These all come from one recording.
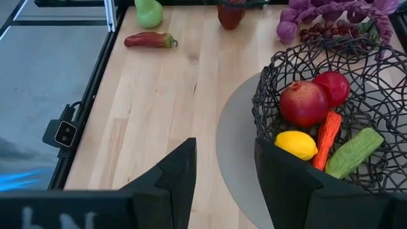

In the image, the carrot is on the right.
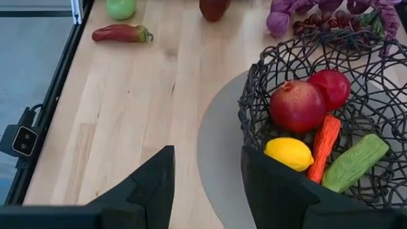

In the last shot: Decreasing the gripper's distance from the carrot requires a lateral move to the right.
